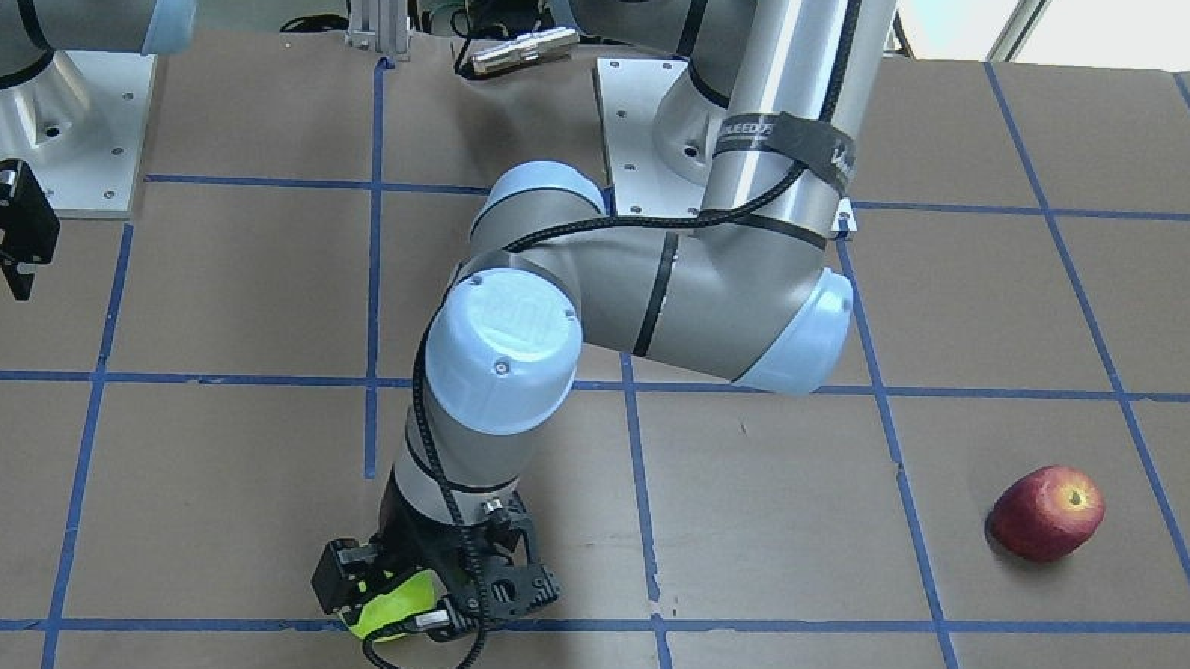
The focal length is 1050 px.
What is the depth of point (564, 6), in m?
0.98
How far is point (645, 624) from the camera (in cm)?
86.5
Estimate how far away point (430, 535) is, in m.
0.63
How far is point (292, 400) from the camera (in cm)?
95.6
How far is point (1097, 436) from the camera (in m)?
0.98
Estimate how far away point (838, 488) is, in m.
0.94
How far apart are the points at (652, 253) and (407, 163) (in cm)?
57.6
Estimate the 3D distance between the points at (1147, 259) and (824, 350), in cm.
74.2
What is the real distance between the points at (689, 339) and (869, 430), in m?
0.46
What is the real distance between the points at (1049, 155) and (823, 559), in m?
0.60
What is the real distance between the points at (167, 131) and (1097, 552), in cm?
98.7
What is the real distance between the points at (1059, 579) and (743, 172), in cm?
54.7
